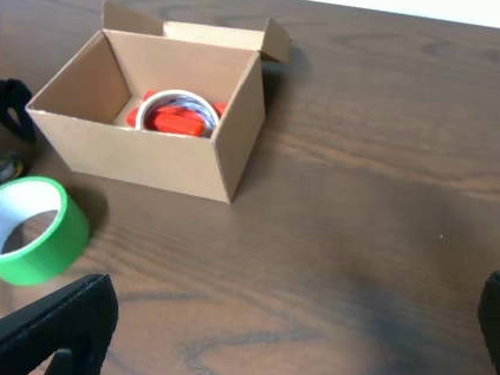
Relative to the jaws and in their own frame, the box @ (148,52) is 170 millimeters left, 4 millimeters up and 373 millimeters forward.
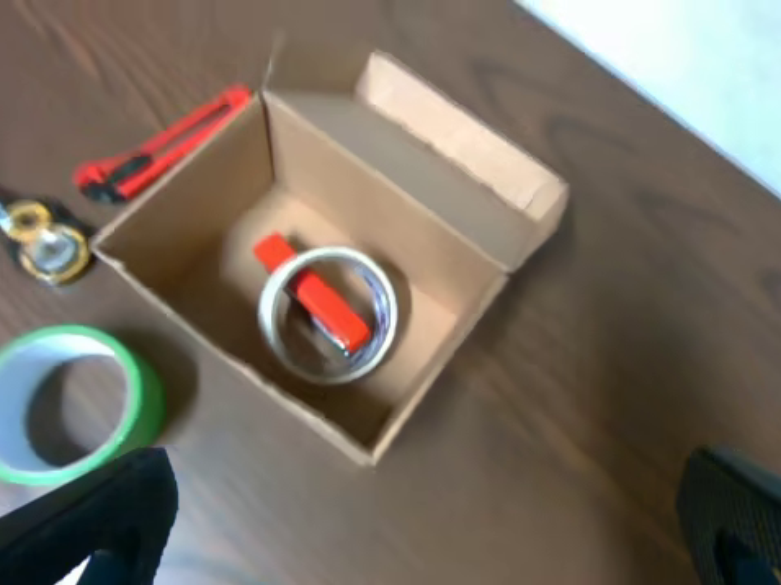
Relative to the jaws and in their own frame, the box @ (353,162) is 44 millimeters left, 8 millimeters up and 257 millimeters forward.
